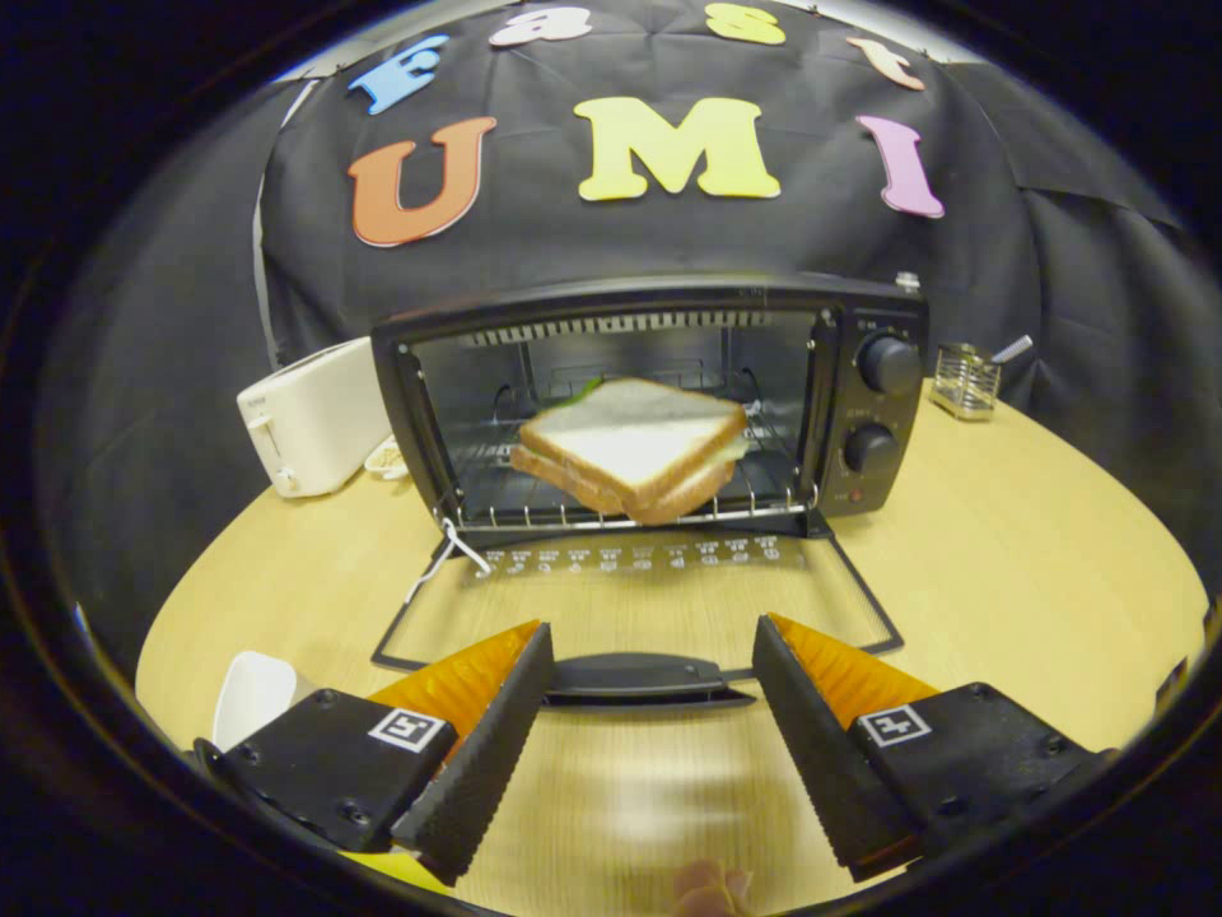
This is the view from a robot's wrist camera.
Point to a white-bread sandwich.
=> (630, 445)
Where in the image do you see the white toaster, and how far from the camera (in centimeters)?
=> (312, 422), 32.9 centimeters
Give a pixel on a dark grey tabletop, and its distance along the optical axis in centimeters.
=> Not found.
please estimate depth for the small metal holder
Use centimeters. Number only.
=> 43.2
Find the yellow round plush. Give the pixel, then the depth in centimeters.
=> Not visible.
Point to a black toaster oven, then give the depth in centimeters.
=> (871, 408), 22.8 centimeters
